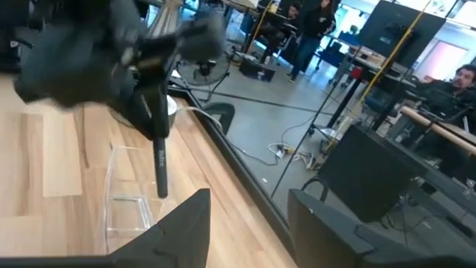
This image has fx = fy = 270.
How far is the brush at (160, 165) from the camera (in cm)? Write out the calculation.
Real span ≈ 6.2 cm
Edges: (158, 138), (163, 197)
Apparent span = √((163 - 158)² + (197 - 138)²) = 59 px
Depth = focal length × real span / apparent span = 270 × 6.2 / 59 = 28.4 cm
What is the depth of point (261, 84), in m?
4.122
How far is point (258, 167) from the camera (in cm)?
219.8
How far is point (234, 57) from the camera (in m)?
4.109
